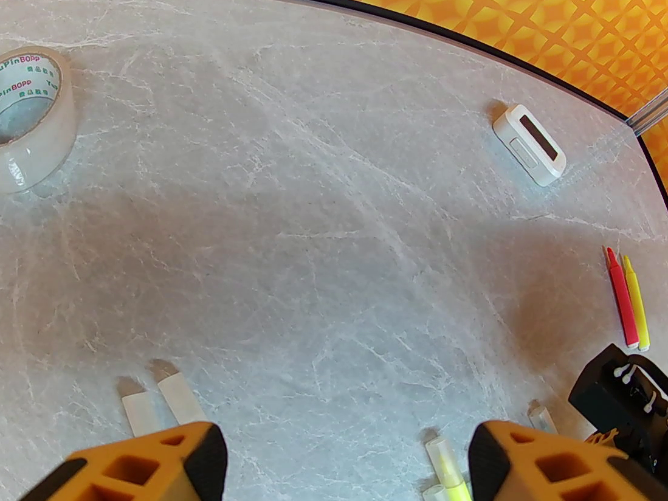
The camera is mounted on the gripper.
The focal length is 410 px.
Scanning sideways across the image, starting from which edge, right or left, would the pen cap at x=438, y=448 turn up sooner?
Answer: Right
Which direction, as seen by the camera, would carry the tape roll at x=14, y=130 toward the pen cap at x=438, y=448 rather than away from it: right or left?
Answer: Right
